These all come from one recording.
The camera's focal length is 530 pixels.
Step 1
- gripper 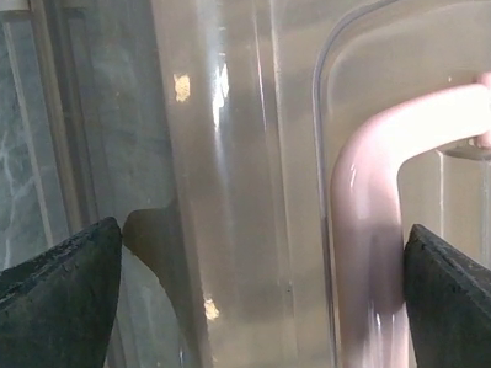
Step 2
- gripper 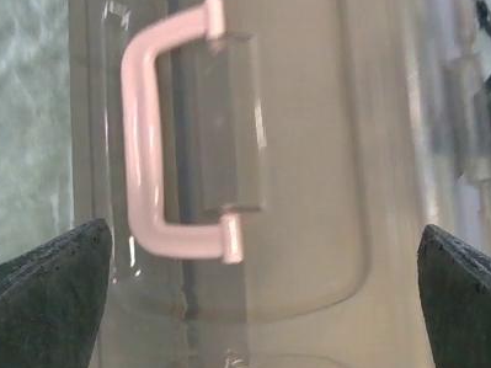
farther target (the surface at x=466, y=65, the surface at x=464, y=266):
the surface at x=466, y=65
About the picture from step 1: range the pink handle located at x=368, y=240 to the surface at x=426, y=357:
32 mm
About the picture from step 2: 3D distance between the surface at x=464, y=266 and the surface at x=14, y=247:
401 mm
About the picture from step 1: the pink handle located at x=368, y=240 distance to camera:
136 mm
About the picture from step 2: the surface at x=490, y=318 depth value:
92 mm
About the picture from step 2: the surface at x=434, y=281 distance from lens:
127 mm
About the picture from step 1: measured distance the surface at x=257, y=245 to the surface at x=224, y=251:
8 mm
